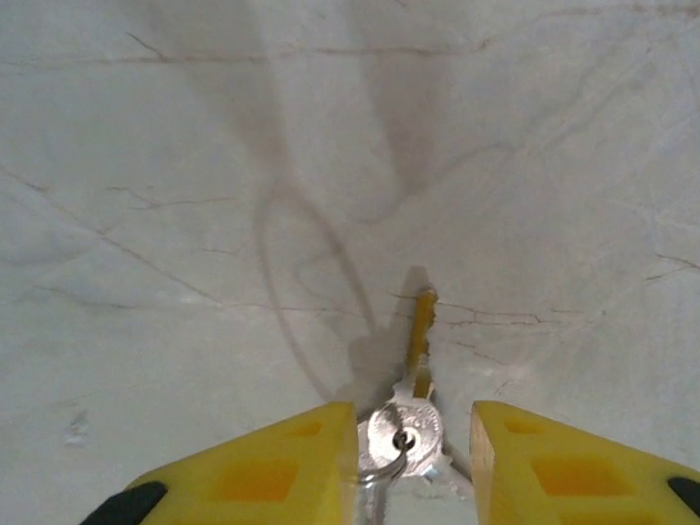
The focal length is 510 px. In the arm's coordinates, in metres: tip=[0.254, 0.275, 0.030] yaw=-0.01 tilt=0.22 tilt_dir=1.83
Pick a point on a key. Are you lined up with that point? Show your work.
Key: at (419, 340)
Where the gripper would land: (416, 380)
Error right in the image ≈ 0.001 m
Error up in the image ≈ 0.009 m
Image right, in the arm's axes = (cos(yaw), sin(yaw)) = (cos(-0.01), sin(-0.01)) = (1.000, -0.010)
Image up, in the arm's axes = (-sin(yaw), cos(yaw)) = (0.010, 1.000)
Move = error right × image right + error up × image up = 0.001 × (1.000, -0.010) + 0.009 × (0.010, 1.000) = (0.001, 0.009) m
Goal = tip + move = (0.254, 0.275) + (0.001, 0.009) = (0.255, 0.284) m
Length of the move = √(0.001² + 0.009²) = 0.009 m
Lined up (within 0.02 m)? 0.009 < 0.02, so yes
